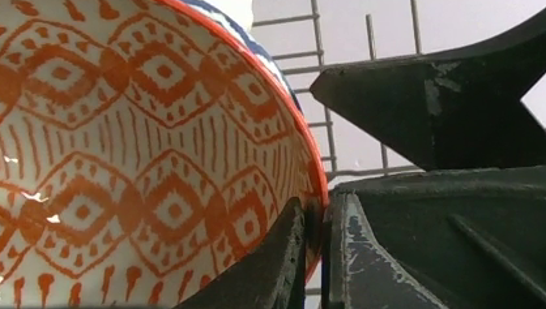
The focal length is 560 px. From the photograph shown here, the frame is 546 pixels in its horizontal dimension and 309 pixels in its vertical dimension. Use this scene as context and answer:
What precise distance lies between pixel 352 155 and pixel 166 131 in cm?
51.5

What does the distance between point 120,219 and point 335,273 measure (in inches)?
4.30

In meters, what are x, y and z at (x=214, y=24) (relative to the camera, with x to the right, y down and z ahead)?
(-0.013, -0.031, 0.133)

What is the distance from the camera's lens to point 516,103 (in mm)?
233

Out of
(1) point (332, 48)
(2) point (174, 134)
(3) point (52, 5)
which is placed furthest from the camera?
(1) point (332, 48)

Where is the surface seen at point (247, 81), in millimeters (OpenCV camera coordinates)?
(-6, -20, 153)

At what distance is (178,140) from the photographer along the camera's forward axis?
176mm

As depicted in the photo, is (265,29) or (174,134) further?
(265,29)

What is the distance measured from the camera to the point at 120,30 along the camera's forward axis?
15.6 cm

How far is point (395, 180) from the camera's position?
0.153 metres

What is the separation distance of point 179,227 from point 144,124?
0.112 feet

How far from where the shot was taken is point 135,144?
0.180 metres

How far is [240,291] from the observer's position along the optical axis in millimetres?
87

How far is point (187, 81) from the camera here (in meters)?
0.164

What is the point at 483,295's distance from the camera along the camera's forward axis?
0.160 meters

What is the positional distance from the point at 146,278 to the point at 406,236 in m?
0.083

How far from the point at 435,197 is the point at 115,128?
0.097 meters

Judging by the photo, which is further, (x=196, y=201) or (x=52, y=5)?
(x=196, y=201)

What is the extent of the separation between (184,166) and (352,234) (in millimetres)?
80

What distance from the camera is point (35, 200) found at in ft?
0.601

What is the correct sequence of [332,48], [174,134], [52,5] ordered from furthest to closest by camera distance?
[332,48]
[174,134]
[52,5]

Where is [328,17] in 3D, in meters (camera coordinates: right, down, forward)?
(0.068, -0.167, 0.672)
